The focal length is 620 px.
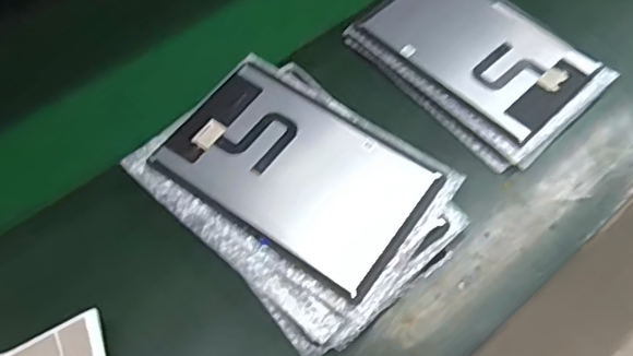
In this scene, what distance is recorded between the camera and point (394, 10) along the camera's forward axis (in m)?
0.76

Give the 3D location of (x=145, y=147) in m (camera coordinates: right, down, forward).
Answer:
(-0.171, -0.030, 0.619)

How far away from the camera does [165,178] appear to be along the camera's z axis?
60.0 cm

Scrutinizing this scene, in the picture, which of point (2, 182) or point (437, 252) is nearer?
point (437, 252)

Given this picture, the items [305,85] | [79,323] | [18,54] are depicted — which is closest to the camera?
[79,323]

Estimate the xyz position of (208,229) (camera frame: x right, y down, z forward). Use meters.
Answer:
(-0.101, 0.049, 0.585)

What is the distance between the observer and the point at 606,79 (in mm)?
713

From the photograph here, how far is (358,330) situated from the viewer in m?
0.56

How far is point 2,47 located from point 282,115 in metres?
0.46

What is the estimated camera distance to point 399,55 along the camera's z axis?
73.4 centimetres

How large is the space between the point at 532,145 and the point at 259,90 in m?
0.30

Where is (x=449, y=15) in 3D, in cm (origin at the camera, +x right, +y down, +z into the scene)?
(16.1, -19.6, 75.0)

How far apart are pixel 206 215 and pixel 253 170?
62 millimetres

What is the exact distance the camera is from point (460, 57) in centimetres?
72.7

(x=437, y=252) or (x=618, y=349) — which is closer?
(x=437, y=252)

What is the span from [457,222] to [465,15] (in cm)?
28.4

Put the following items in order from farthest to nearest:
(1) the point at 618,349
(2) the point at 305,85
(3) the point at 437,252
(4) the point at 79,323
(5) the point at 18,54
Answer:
(1) the point at 618,349
(5) the point at 18,54
(2) the point at 305,85
(3) the point at 437,252
(4) the point at 79,323

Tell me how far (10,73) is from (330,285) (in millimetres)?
585

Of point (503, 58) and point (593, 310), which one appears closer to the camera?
point (503, 58)

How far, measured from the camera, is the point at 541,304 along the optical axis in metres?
1.37

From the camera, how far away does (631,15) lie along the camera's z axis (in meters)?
0.82

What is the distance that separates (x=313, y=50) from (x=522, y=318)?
87.1cm

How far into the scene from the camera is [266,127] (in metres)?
0.63
